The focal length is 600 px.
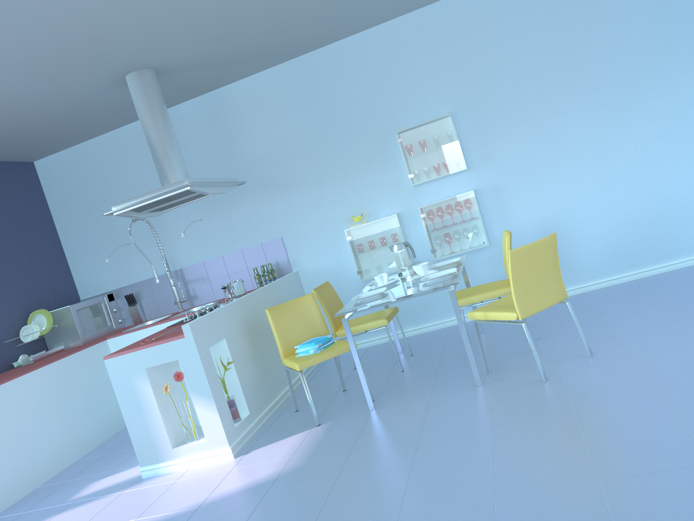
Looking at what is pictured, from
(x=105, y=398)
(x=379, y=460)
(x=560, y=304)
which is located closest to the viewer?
(x=379, y=460)

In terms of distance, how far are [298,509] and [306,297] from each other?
1.67m

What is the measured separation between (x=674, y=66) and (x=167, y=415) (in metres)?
4.22

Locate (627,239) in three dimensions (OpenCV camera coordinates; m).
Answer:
(2.14, -0.16, 4.59)

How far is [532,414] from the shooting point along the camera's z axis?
2716mm

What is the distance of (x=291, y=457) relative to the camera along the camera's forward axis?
312cm

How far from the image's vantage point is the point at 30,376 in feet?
13.8

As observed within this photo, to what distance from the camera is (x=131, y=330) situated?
501cm

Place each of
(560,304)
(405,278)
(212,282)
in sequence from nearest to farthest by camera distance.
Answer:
(405,278)
(560,304)
(212,282)

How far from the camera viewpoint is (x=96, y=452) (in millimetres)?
4451

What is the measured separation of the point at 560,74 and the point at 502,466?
3.28m

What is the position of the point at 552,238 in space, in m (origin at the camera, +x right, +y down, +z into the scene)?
(1.08, -0.12, 3.15)

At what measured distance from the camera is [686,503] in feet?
5.78

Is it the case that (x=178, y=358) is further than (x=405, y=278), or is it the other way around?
(x=405, y=278)

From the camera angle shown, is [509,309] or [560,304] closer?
[509,309]

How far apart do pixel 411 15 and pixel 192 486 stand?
12.3 feet

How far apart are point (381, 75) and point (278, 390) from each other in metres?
2.60

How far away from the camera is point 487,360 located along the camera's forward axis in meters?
3.73

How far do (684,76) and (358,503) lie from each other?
386 cm

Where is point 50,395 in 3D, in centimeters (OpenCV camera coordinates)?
(-214, 98, 434)

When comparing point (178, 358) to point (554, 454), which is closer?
point (554, 454)

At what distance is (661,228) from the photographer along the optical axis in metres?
4.53

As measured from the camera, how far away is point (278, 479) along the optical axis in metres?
2.89
